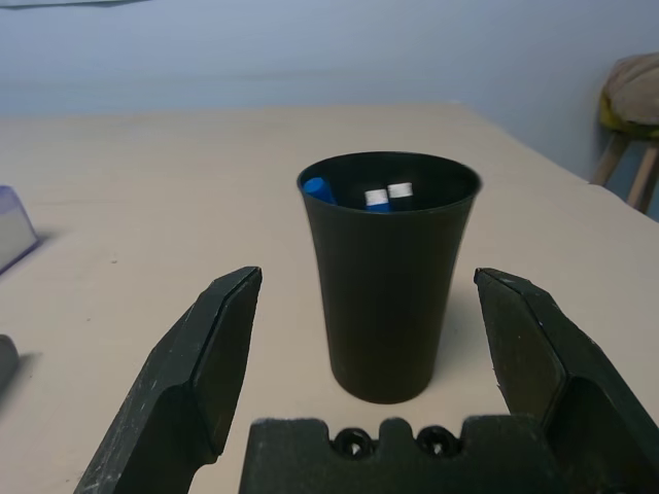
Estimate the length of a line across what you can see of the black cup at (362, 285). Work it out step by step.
Actual size: about 12.6 cm
Endpoints: (338, 382), (396, 153)
Size in the image = sqrt((396 - 338)^2 + (382 - 153)^2) = 236 px
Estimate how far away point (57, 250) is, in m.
0.367
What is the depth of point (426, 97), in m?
1.368
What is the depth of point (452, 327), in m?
0.255
